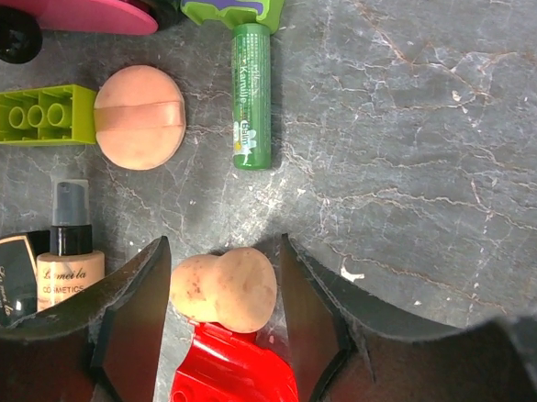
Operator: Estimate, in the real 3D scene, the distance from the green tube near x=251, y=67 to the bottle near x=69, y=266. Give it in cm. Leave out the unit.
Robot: 14.0
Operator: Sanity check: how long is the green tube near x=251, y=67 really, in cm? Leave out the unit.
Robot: 6.8
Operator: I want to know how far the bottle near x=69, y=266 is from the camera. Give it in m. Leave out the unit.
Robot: 0.214
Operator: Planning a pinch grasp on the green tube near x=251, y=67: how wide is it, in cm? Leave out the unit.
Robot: 1.7
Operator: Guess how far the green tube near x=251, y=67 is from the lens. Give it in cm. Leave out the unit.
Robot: 18.6
